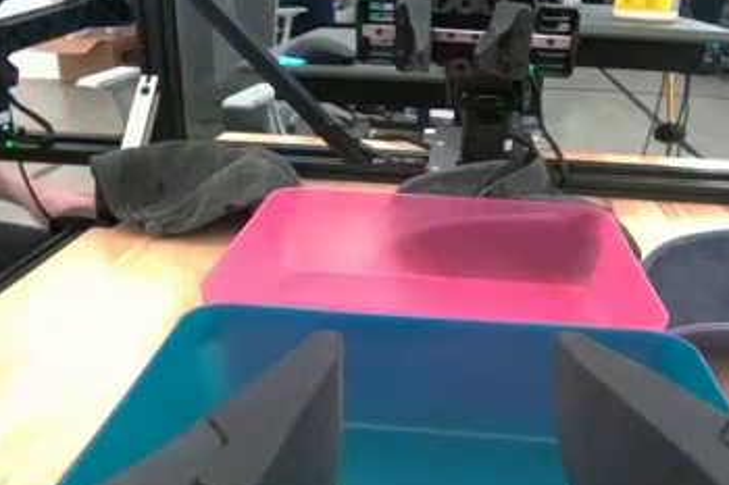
<question>The bins located at <446, 419>: how far in front of the fingers, along the direction the hand points?</question>
<answer>21.2 cm</answer>
<question>What up/down adjustment of the end effector, in its own frame, centers it on the bins located at <446, 419>?</question>
<answer>down by 16.0 cm</answer>
